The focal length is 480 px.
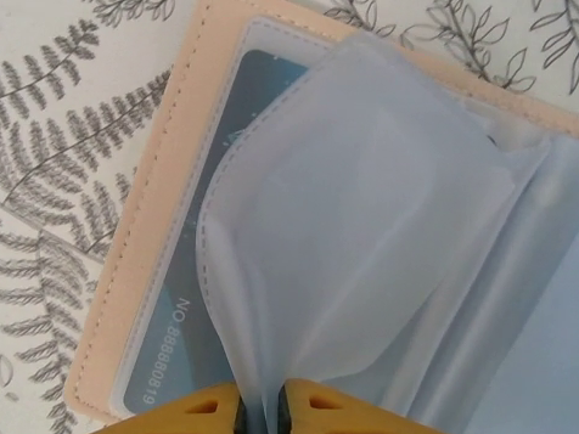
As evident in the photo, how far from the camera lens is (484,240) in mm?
99

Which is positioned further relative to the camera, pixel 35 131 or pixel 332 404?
pixel 35 131

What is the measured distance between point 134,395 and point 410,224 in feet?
0.257

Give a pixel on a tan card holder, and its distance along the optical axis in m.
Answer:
(150,182), 0.111 m

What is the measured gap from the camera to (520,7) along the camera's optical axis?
10.1 centimetres

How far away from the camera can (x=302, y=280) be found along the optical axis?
103 millimetres

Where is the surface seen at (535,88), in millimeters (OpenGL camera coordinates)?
(51, 27, -103)

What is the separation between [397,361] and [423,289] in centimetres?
1.7

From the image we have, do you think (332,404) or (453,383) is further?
(453,383)

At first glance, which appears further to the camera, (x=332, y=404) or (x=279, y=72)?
(x=279, y=72)

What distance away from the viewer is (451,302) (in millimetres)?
100

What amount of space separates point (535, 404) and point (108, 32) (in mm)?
123

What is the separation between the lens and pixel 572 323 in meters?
0.099

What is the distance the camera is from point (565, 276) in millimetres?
98

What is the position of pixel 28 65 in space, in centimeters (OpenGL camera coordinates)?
(-6.2, 3.6, -11.0)

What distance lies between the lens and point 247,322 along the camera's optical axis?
10.5cm

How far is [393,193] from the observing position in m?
0.099

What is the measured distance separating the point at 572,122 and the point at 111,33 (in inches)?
4.01
